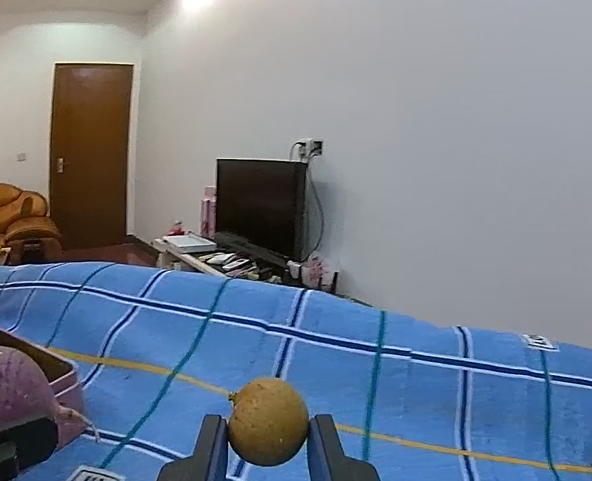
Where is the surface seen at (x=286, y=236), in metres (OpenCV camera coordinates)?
(-0.040, -0.020, 1.874)

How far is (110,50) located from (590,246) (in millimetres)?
4575

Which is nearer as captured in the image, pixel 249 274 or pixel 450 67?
pixel 450 67

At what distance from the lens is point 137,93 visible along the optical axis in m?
4.144

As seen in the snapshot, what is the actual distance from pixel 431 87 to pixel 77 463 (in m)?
1.502

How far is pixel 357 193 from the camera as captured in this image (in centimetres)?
169.2

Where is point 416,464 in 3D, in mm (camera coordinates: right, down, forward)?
(83, 145, 238)

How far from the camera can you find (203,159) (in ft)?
9.275

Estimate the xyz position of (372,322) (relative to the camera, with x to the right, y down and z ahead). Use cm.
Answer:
(6.7, 6.9, 35.0)

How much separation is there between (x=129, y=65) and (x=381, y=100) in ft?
11.677

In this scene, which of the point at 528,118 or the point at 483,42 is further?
the point at 483,42

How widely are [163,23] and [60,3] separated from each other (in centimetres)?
124.1

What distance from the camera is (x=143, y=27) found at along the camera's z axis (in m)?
4.053

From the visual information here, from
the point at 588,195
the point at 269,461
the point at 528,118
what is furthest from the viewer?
the point at 528,118

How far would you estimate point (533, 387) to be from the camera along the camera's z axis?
28.4cm

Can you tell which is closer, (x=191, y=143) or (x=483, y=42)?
(x=483, y=42)

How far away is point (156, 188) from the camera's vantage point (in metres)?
3.622

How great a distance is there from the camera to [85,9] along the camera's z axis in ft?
11.880

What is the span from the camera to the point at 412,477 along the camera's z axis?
224 millimetres

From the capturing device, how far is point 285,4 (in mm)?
2023

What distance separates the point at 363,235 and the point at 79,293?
4.526 ft

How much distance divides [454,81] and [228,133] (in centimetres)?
158.3

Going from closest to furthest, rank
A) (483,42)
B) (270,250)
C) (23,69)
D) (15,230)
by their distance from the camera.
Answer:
(483,42)
(270,250)
(15,230)
(23,69)
